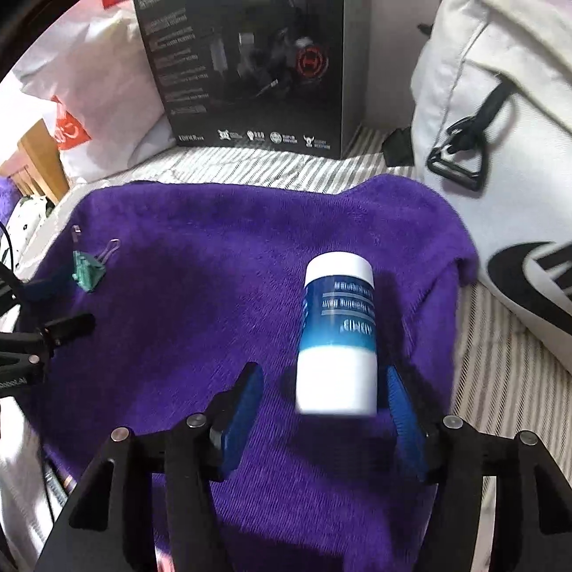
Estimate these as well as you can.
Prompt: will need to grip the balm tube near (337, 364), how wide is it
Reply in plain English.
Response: The balm tube near (337, 364): about 32 millimetres.

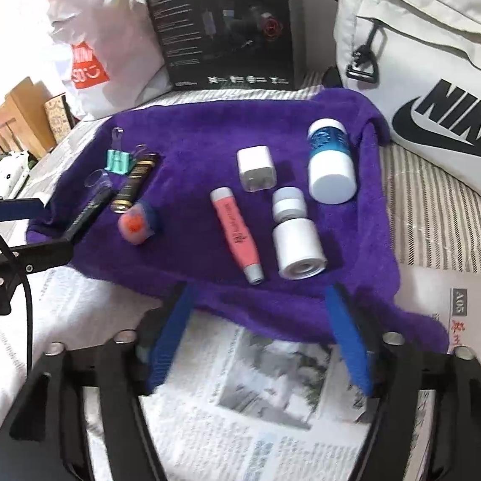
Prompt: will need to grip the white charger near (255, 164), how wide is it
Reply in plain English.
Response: The white charger near (255, 164): about 28 millimetres.

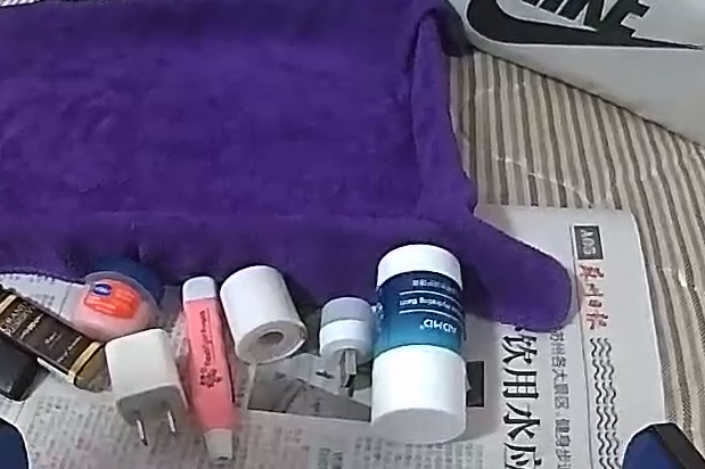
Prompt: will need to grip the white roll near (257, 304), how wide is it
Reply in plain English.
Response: The white roll near (257, 304): about 28 millimetres.

